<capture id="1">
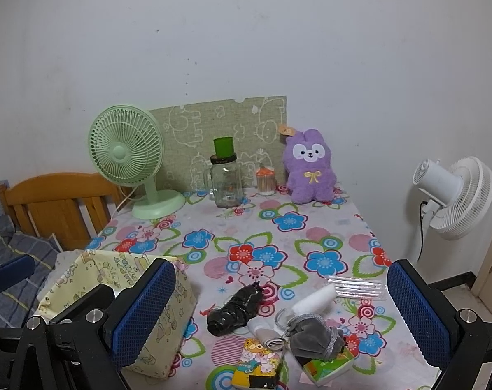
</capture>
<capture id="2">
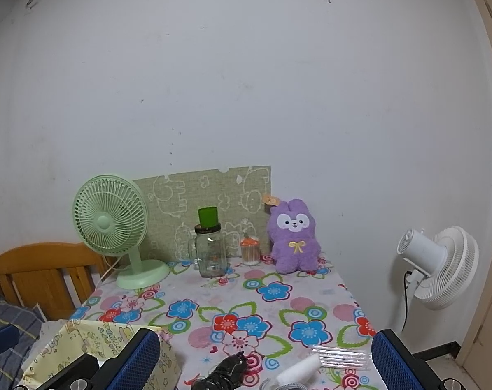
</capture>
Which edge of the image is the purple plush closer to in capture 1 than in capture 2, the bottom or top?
Top.

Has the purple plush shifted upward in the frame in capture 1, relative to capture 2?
Yes.

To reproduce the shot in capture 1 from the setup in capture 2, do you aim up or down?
Down.

